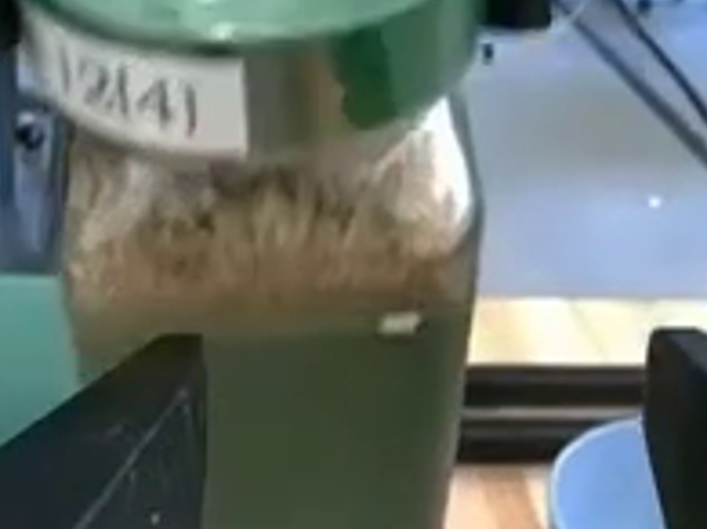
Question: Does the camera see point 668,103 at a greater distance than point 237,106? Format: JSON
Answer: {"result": true}

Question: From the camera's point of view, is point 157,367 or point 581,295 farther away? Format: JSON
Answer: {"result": "point 581,295"}

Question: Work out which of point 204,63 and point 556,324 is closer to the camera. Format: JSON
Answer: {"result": "point 204,63"}

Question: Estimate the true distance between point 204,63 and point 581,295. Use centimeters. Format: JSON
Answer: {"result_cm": 267.0}

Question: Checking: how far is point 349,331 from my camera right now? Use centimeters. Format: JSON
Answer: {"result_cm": 11.5}

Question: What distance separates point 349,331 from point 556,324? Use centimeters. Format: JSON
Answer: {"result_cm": 71.5}

